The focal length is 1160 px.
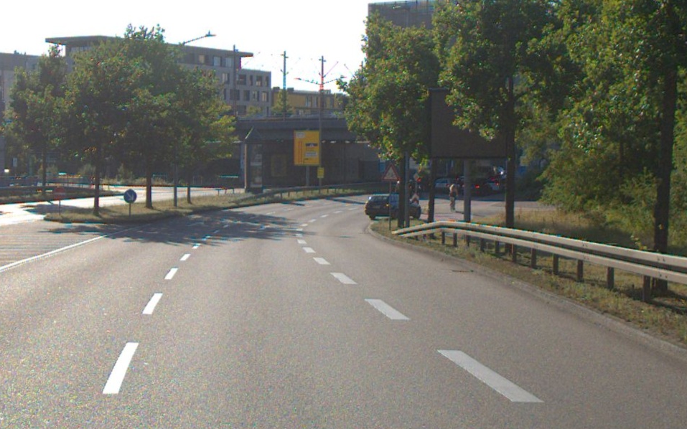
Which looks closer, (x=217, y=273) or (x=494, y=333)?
(x=494, y=333)

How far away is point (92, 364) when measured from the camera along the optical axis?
10.2 metres

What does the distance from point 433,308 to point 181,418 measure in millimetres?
8959

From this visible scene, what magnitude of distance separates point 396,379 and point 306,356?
1368mm

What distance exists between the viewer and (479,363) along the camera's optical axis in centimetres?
1123

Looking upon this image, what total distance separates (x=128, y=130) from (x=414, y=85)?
16.8 meters

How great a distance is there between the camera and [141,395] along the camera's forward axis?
8.88 metres

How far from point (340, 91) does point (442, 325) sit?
39.0m

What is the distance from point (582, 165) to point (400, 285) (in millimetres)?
37144

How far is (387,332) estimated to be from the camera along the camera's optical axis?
13.5 m

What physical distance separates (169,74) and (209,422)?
183 ft

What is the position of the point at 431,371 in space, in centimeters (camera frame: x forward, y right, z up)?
(1051, 78, -135)

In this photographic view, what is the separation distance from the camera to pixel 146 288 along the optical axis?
18384 mm

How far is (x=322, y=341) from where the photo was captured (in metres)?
12.6

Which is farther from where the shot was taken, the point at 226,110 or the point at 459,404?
the point at 226,110

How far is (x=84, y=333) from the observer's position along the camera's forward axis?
40.9ft

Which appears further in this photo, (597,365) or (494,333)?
(494,333)

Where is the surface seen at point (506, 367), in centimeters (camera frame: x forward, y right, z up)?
(1101, 151, -136)

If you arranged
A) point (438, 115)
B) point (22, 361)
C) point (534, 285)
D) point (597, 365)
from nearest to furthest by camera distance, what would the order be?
1. point (22, 361)
2. point (597, 365)
3. point (534, 285)
4. point (438, 115)

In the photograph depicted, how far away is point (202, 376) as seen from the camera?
32.3ft

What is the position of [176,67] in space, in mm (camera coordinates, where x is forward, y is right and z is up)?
(63743, -9227, 7813)

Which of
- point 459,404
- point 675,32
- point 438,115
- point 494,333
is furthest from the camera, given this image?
point 438,115

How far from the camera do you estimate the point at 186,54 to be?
65.4 m
